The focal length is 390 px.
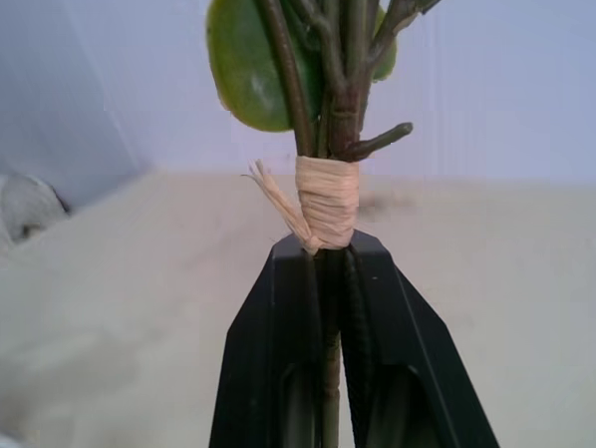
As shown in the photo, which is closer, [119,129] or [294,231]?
[294,231]

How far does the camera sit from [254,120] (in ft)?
0.29

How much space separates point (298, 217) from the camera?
0.09 metres

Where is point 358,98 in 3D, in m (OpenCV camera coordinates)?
(0.012, -0.025, 0.078)

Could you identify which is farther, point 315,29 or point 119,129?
point 119,129

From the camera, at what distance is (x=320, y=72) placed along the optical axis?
81mm

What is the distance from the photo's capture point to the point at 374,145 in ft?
0.27

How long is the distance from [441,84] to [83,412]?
58.7cm

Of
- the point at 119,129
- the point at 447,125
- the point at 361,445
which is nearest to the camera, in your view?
the point at 361,445

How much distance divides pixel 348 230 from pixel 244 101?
0.04m

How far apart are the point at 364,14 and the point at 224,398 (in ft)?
0.23

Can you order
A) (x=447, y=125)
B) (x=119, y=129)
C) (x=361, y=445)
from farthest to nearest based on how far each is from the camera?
(x=119, y=129) > (x=447, y=125) > (x=361, y=445)

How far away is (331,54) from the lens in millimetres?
75

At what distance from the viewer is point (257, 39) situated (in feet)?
0.27

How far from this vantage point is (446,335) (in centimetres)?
6.5

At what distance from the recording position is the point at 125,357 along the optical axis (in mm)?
435

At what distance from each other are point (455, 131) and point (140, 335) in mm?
508

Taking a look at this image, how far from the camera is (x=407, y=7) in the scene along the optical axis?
74mm

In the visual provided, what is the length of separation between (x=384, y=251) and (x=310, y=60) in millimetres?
42

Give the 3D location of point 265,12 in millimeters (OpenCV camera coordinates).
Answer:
(-7, -43, 79)

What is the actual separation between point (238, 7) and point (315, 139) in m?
0.03

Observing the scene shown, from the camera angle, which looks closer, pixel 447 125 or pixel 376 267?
pixel 376 267

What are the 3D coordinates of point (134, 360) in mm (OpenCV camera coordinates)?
(-181, 150, 429)
